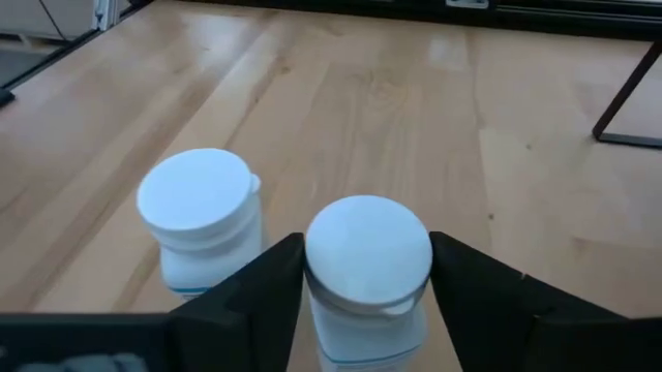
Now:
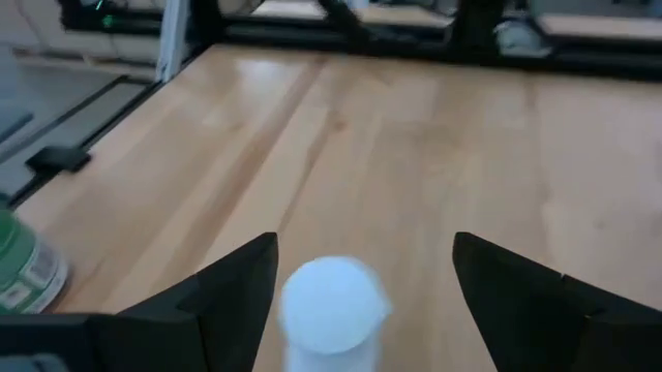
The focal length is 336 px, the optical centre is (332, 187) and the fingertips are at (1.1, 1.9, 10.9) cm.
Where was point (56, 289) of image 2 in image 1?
out of view
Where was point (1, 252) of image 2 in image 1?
out of view
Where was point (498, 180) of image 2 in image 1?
[438, 112]
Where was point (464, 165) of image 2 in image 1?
[406, 100]
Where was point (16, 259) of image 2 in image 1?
out of view
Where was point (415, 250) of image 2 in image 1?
[356, 174]
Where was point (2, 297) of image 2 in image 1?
out of view
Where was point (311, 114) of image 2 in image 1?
[257, 60]
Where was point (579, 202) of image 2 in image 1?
[512, 129]
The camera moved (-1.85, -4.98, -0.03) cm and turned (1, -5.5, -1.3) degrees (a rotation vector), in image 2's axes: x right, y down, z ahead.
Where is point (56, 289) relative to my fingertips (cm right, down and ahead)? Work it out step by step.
Match in image 1: out of view, so can't triangulate
Depth ~ 21.3 cm
Right of the camera ~ -17.7 cm
Down from the camera ~ 6.6 cm
Offset = (right, down, depth) - fingertips = (-17.7, 6.6, 21.3) - (1.1, 1.9, 10.9) = (-18.8, 4.7, 10.4) cm
If I closed now, would that point be between the fingertips? no
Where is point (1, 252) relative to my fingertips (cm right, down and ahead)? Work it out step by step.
Match in image 1: out of view, so can't triangulate
Depth ~ 18.1 cm
Right of the camera ~ -18.0 cm
Down from the camera ~ 3.5 cm
Offset = (right, down, depth) - fingertips = (-18.0, 3.5, 18.1) - (1.1, 1.9, 10.9) = (-19.1, 1.6, 7.2) cm
If I closed now, would that point be between the fingertips? no
